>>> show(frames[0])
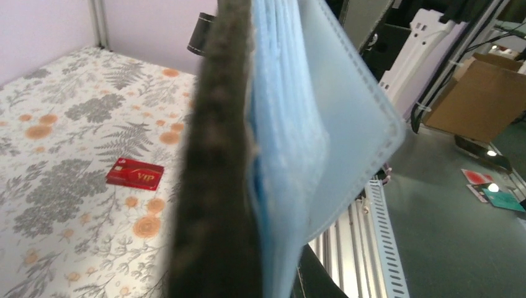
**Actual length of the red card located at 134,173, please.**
8.9 centimeters.

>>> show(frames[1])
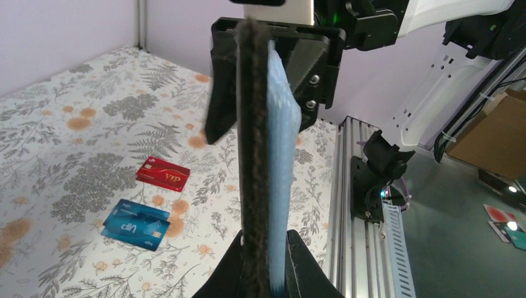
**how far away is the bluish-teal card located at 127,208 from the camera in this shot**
43.5 centimeters.

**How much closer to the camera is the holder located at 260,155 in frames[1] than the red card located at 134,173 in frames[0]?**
43.0 centimeters.

